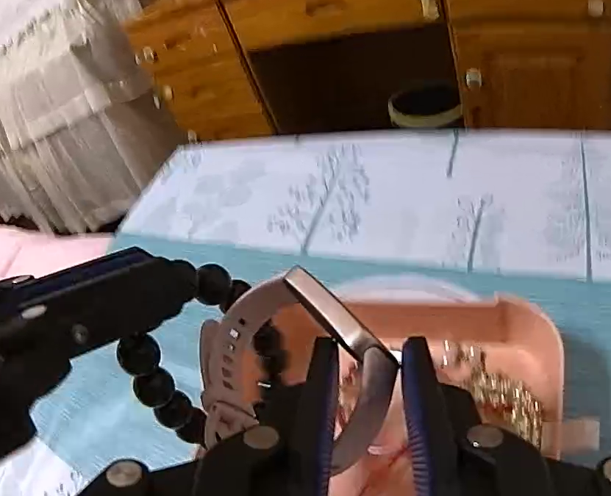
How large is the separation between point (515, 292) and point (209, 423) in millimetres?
204

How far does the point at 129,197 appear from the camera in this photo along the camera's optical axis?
4.889ft

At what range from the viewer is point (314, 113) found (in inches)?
50.86

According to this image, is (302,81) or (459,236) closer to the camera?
(459,236)

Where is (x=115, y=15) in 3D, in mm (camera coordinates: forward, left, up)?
(1135, 594, 679)

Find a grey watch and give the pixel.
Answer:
[248, 352]

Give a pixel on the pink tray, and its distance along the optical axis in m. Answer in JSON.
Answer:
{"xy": [520, 315], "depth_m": 0.204}

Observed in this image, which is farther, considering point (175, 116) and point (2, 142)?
point (2, 142)

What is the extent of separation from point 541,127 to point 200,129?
0.93m

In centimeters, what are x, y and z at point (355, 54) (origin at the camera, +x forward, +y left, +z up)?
(128.0, -14.1, 59.3)

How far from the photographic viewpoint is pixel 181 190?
18.57 inches

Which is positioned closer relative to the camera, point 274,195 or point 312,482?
point 312,482

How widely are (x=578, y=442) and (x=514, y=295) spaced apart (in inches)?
4.41

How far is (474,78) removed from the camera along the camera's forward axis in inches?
33.04

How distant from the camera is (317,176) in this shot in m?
0.40

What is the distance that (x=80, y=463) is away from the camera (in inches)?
11.40

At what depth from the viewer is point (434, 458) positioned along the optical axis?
2.93 inches

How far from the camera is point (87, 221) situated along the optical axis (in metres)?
1.68

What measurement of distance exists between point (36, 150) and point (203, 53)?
87.6cm
